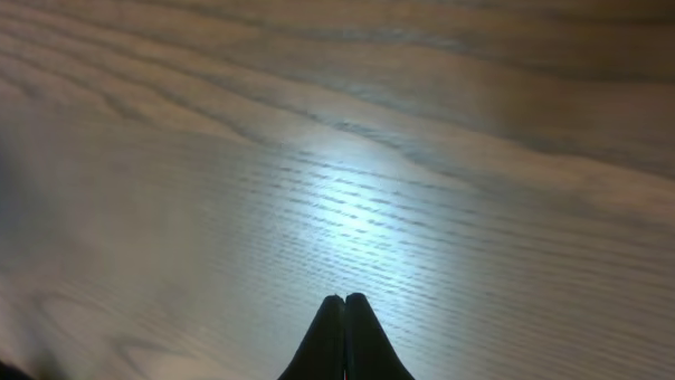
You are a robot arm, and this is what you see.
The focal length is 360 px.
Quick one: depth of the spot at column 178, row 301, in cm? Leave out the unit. 25.7
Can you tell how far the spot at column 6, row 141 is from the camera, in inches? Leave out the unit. 10.7
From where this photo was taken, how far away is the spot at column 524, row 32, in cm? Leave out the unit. 11.6
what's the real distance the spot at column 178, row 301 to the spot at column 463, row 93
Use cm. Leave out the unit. 23.3
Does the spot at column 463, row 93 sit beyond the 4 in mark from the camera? Yes.
